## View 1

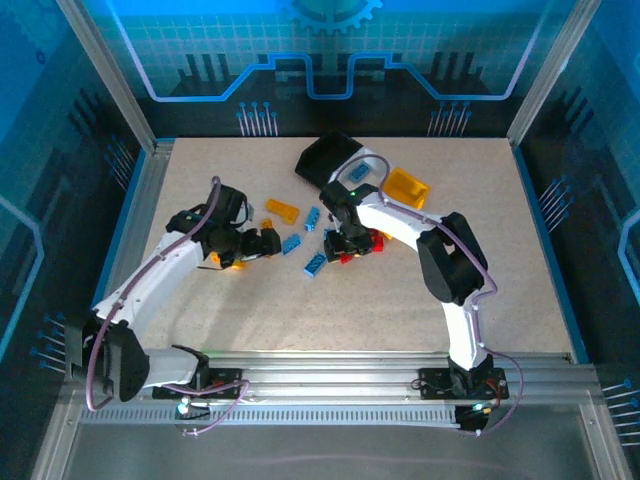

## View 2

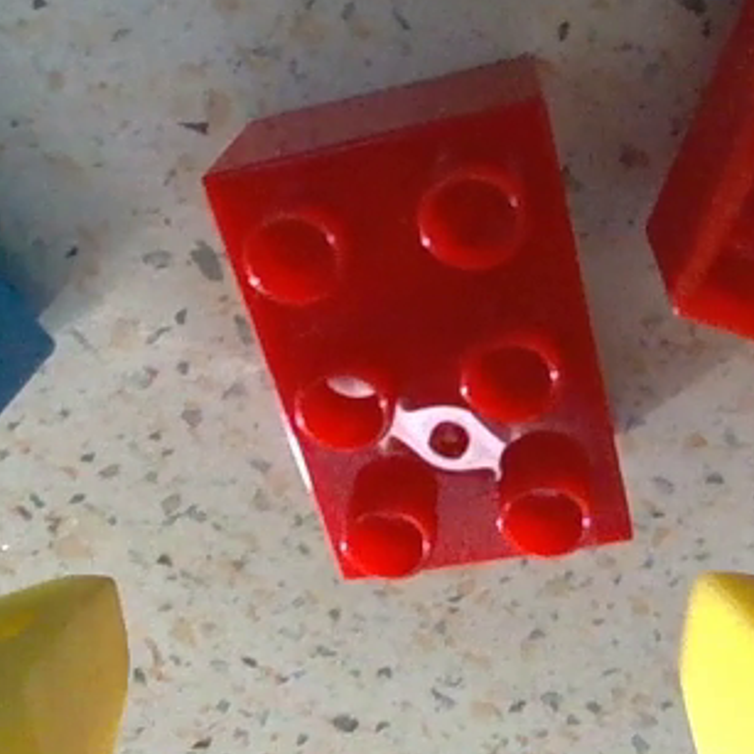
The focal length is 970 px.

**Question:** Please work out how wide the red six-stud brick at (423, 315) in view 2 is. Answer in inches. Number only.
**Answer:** 1.2

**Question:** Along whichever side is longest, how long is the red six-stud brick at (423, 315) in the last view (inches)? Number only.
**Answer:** 1.9

